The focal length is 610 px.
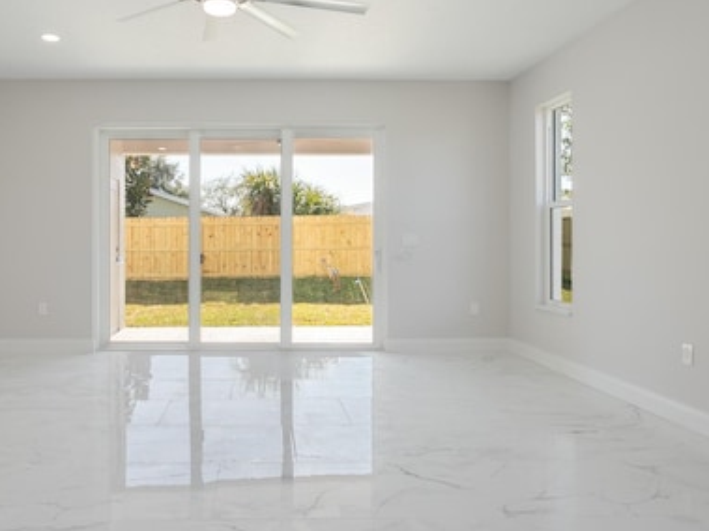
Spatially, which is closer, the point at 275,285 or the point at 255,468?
the point at 255,468

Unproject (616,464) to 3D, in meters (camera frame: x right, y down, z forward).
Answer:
(1.17, 0.91, 3.02)

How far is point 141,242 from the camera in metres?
5.72

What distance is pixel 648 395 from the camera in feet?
13.2

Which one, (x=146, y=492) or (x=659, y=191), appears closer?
(x=146, y=492)

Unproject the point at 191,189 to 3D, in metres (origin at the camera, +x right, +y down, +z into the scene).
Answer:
(-1.58, -0.73, 5.68)

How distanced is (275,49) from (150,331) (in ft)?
9.60

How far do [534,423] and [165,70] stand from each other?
4.00 m

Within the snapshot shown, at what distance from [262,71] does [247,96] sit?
15.0 inches

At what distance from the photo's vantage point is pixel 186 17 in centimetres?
395

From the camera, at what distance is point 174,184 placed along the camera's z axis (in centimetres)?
571

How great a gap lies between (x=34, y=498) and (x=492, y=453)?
2.07 m

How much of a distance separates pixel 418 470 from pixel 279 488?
0.66 meters

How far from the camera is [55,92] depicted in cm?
531

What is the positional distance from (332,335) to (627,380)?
260cm

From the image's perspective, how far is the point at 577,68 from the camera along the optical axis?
4801 millimetres

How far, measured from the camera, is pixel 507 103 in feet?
19.7

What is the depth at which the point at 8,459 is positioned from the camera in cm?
267

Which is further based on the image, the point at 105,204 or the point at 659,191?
the point at 105,204

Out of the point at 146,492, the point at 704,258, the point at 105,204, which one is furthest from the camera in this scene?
the point at 105,204

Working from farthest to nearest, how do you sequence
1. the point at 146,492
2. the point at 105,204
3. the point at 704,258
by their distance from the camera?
1. the point at 105,204
2. the point at 704,258
3. the point at 146,492

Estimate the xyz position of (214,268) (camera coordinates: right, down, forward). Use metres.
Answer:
(-1.36, 0.03, 5.72)

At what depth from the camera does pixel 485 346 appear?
6011 millimetres
